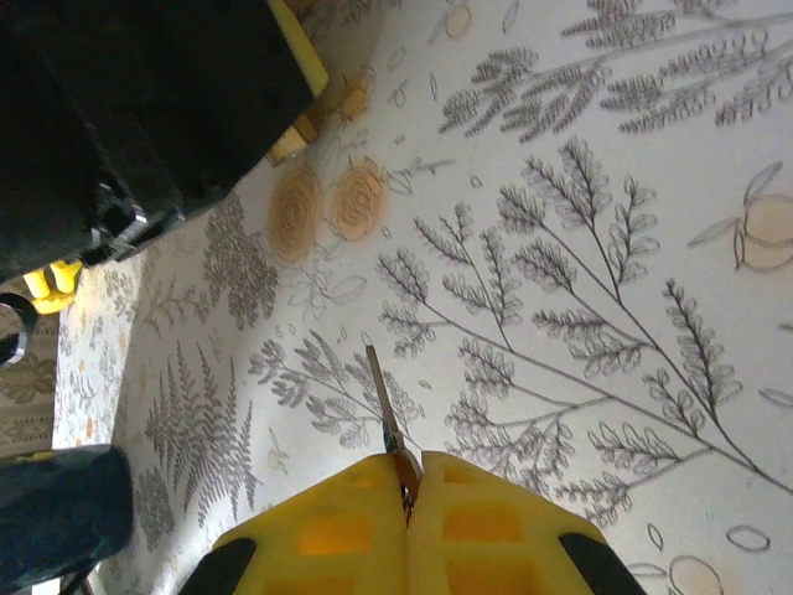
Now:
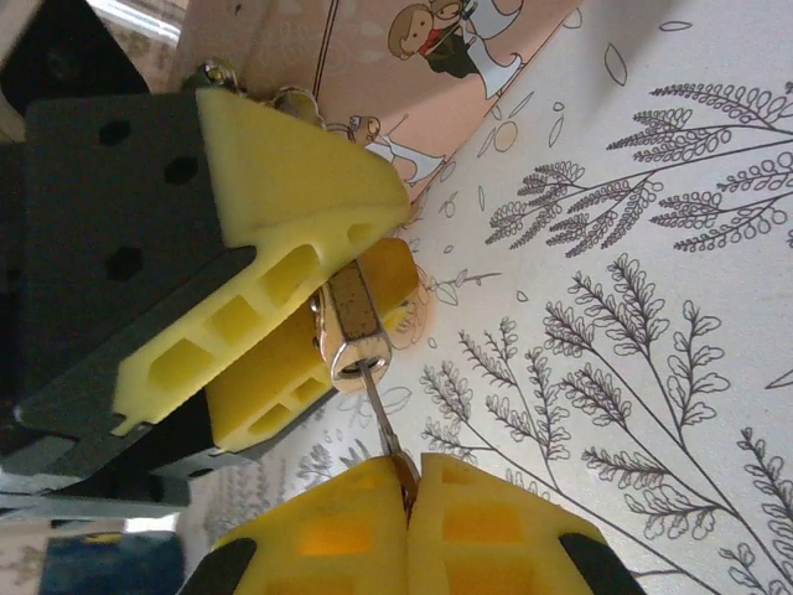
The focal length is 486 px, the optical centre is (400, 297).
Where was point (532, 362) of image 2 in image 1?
[486, 241]
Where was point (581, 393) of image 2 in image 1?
[532, 265]
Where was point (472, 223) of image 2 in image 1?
[424, 112]
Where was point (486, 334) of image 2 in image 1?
[441, 219]
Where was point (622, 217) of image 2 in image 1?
[573, 101]
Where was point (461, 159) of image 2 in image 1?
[411, 45]
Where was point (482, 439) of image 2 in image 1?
[439, 315]
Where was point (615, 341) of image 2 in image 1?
[563, 216]
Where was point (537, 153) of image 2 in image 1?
[491, 39]
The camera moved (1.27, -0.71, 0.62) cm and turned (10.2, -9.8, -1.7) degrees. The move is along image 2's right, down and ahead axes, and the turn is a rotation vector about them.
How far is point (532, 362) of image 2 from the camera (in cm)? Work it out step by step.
In image 1: (486, 241)
Lens distortion: small
With the camera's turn undone = (486, 241) rotated by (-10.2, 9.8, 1.7) degrees = (575, 331)
Disparity in x = 575 − 532 = 43 px
Pixels from centre = 575 − 400 = 175 px
Depth = (focal length × move right − pixels from centre × move ahead) ÷ disparity = (486 × 1.27 − 175 × 0.62) ÷ 43 = (617.22 − 108.5) ÷ 43 = 508.72 ÷ 43 = 11.8 cm
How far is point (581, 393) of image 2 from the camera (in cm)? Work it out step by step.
In image 1: (532, 265)
Lens distortion: small
With the camera's turn undone = (532, 265) rotated by (-10.2, 9.8, 1.7) degrees = (627, 358)
Disparity in x = 627 − 581 = 46 px
Pixels from centre = 627 − 400 = 227 px
Depth = (focal length × move right − pixels from centre × move ahead) ÷ disparity = (486 × 1.27 − 227 × 0.62) ÷ 46 = (617.22 − 140.74) ÷ 46 = 476.48 ÷ 46 = 10.4 cm
